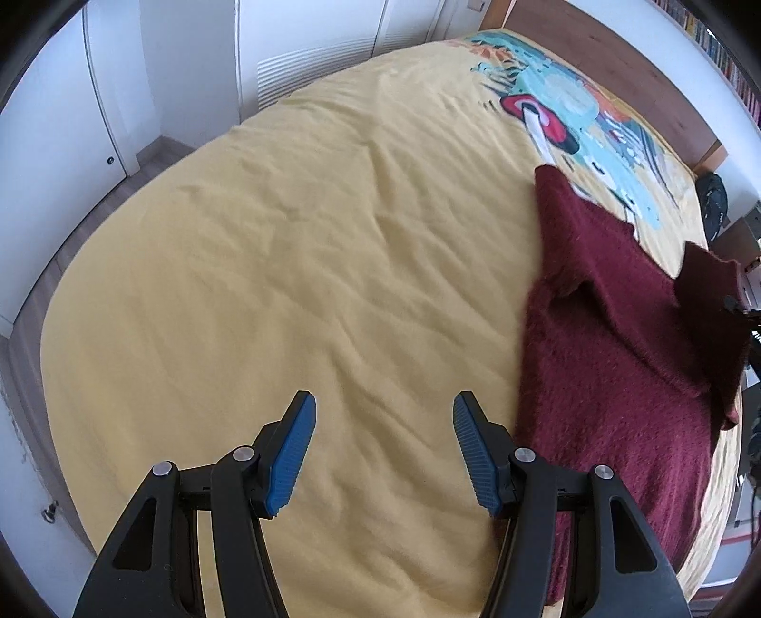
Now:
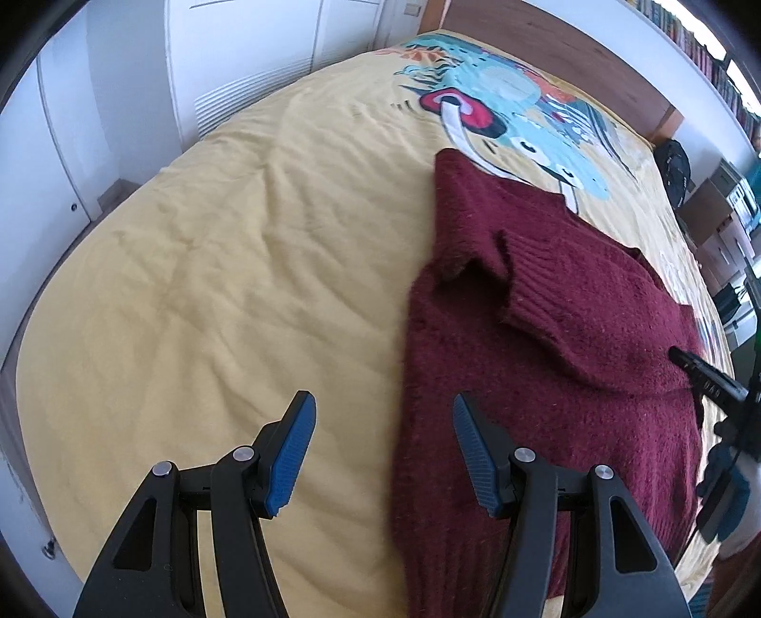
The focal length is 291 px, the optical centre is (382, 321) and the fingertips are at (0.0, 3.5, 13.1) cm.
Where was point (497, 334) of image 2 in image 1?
[591, 350]
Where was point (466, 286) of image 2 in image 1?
[572, 304]
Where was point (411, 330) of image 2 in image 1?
[532, 340]
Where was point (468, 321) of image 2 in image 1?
[574, 337]
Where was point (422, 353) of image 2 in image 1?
[543, 363]
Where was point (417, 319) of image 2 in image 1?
[538, 330]
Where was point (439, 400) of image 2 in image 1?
[551, 407]
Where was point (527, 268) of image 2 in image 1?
[620, 296]
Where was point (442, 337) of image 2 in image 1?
[555, 349]
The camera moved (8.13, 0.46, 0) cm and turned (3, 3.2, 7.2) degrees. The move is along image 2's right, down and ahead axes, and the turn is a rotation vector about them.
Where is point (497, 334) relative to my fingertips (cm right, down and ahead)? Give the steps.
Same point in image 1: (591, 350)
Lens distortion: too large to triangulate
Depth: about 21.1 cm
Right of the camera: about 8.8 cm
Down from the camera: about 1.0 cm
From the fingertips = (right, down, depth) - fingertips = (8.8, 1.0, 21.1) - (0.0, 3.5, 13.1) = (8.8, -2.5, 8.0) cm
Would the fingertips close on that exact spot? no
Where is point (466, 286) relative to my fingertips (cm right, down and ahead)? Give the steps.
Same point in image 1: (572, 304)
Lens distortion: too large to triangulate
Depth: about 22.2 cm
Right of the camera: about 6.7 cm
Down from the camera: about -2.7 cm
From the fingertips = (right, down, depth) - fingertips = (6.7, -2.7, 22.2) - (0.0, 3.5, 13.1) = (6.7, -6.2, 9.1) cm
Would the fingertips close on that exact spot? no
